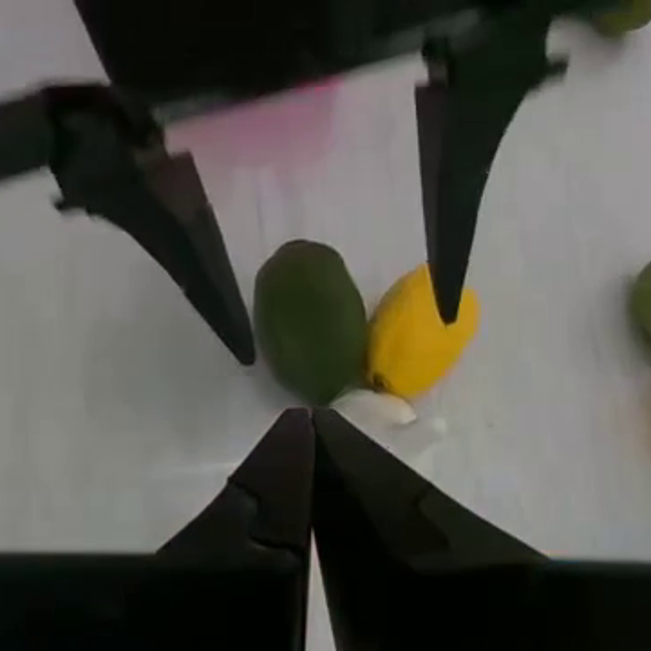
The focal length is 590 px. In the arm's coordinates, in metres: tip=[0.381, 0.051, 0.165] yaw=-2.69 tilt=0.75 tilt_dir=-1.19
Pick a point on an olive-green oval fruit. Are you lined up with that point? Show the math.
Olive-green oval fruit: pixel (310, 320)
Where the gripper would land if it went straight down: (258, 510)
Offset right in the image ≈ 0.020 m
Offset up in the image ≈ 0.075 m
Image right, in the arm's axes = (cos(yaw), sin(yaw)) = (cos(-2.69), sin(-2.69)) = (-0.900, -0.436)
Image up, in the arm's axes = (-sin(yaw), cos(yaw)) = (0.436, -0.900)
Move = offset right × image right + offset up × image up = 0.020 × (-0.900, -0.436) + 0.075 × (0.436, -0.900) = (0.015, -0.076) m
Goal = tip + move = (0.381, 0.051) + (0.015, -0.076) = (0.396, -0.025) m
Length of the move = √(0.015² + (-0.076)²) = 0.077 m
Lined up (within 0.02 m)? 0.077 ≥ 0.02, so no
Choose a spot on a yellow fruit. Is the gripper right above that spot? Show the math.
Yellow fruit: pixel (415, 339)
Where the gripper would land if it went straight down: (258, 510)
Offset right in the image ≈ 0.066 m
Offset up in the image ≈ 0.070 m
Image right, in the arm's axes = (cos(yaw), sin(yaw)) = (cos(-2.69), sin(-2.69)) = (-0.900, -0.436)
Image up, in the arm's axes = (-sin(yaw), cos(yaw)) = (0.436, -0.900)
Move = offset right × image right + offset up × image up = 0.066 × (-0.900, -0.436) + 0.070 × (0.436, -0.900) = (-0.029, -0.092) m
Goal = tip + move = (0.381, 0.051) + (-0.029, -0.092) = (0.352, -0.041) m
Length of the move = √((-0.029)² + (-0.092)²) = 0.096 m
Lined up (within 0.02 m)? 0.096 ≥ 0.02, so no
